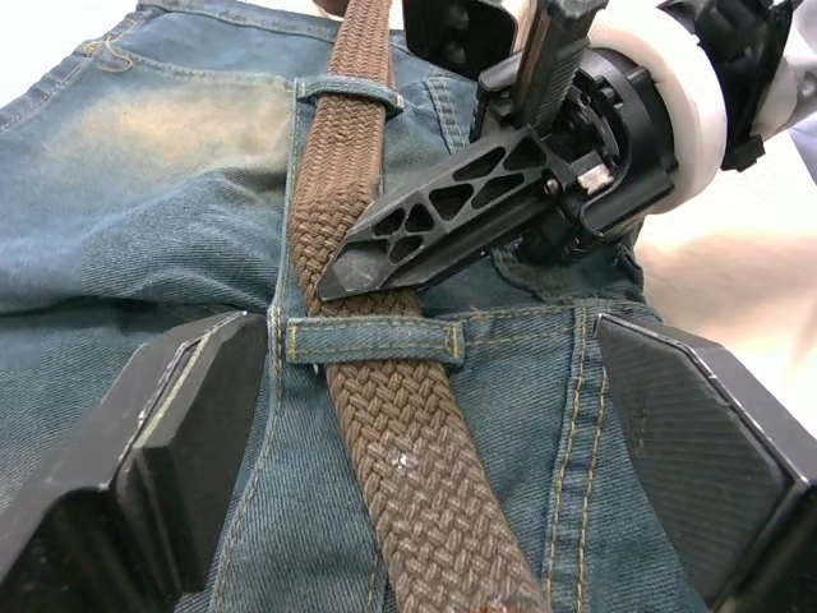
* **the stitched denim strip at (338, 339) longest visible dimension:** 4.3cm
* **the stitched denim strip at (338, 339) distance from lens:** 11.8cm
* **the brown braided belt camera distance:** 9.8cm
